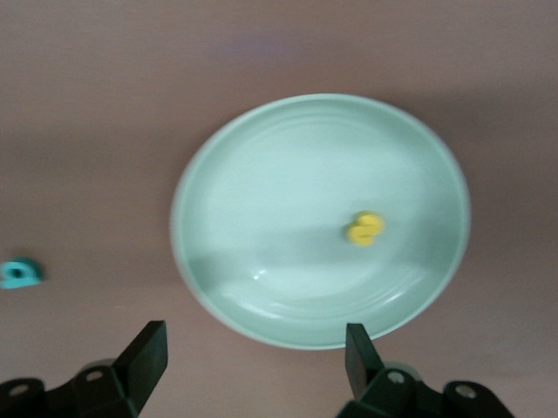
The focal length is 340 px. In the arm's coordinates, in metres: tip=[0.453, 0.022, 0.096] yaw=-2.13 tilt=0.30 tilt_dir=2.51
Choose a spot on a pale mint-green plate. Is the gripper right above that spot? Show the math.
Pale mint-green plate: at (270, 195)
Going straight down, the gripper lands at: (268, 235)
Offset right in the picture ≈ 0.003 m
Offset up in the picture ≈ 0.033 m
Picture right, in the arm's axes = (cos(yaw), sin(yaw)) = (cos(-2.13), sin(-2.13)) = (-0.531, -0.848)
Picture up, in the arm's axes = (-sin(yaw), cos(yaw)) = (0.848, -0.531)
Move = offset right * picture right + offset up * picture up = 0.003 * (-0.531, -0.848) + 0.033 * (0.848, -0.531) = (0.026, -0.020) m
New position = tip + move = (0.453, 0.022) + (0.026, -0.020) = (0.479, 0.002) m
Distance to move = sqrt(0.026^2 + (-0.020)^2) = 0.033 m
Lined up (within 0.02 m)? 0.033 >= 0.02, so no
